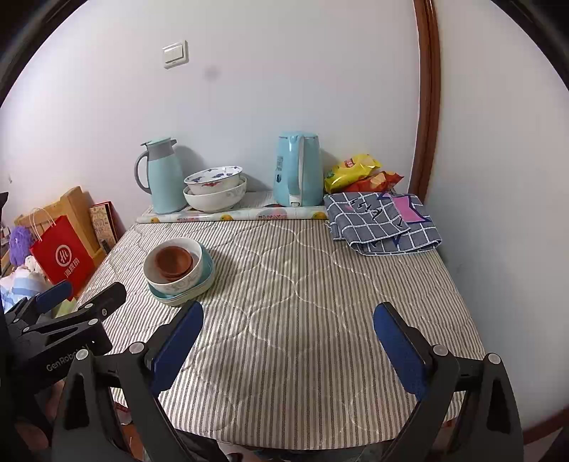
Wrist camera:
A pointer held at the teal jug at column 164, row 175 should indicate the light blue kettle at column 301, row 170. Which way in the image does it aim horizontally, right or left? right
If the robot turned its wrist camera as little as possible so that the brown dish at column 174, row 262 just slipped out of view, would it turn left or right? right
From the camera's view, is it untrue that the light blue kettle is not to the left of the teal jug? no
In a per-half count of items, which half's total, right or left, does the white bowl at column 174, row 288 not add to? right
